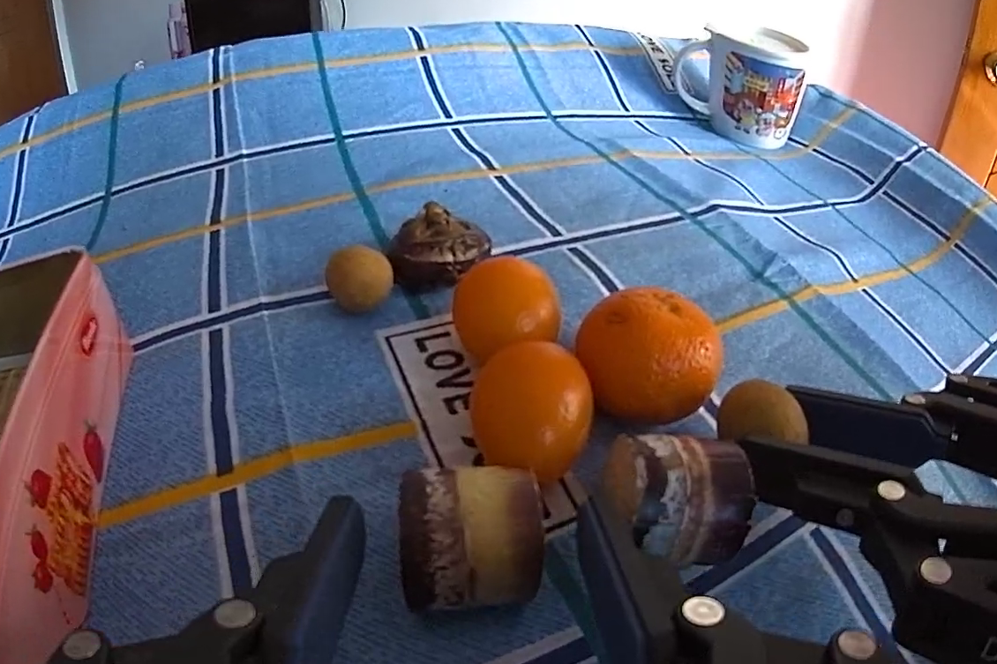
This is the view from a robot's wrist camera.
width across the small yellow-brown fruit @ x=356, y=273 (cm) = 2.5
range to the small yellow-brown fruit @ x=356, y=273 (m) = 0.191
